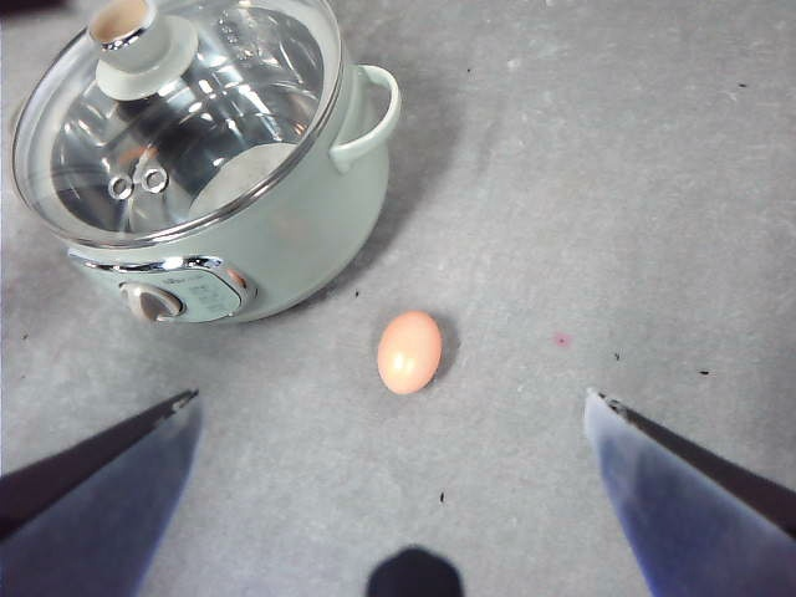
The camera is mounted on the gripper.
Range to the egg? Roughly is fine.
37 cm

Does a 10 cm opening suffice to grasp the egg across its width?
Yes

